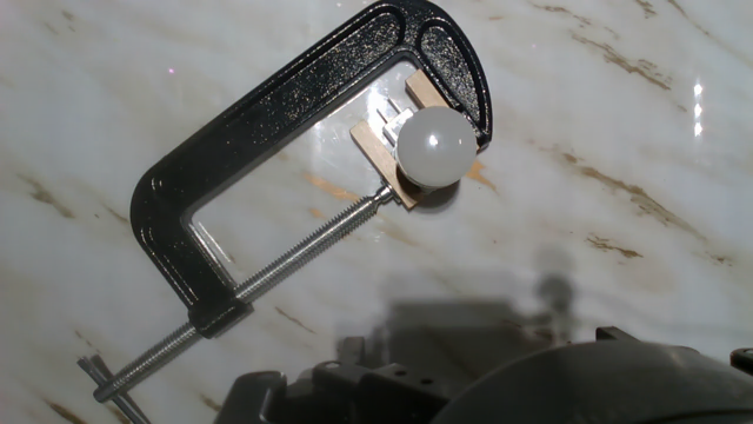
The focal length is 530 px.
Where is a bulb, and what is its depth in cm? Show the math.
Pixel: (435, 151)
Edges: (395, 148), (475, 148)
Apparent size = 475 - 395 = 80 px
Physical size ≈ 4.7 cm
Depth = focal length × physical size / apparent size = 530 × 4.7 / 80 = 31.1 cm
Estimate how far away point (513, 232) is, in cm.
42.4
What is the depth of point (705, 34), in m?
0.42
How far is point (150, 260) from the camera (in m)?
0.42
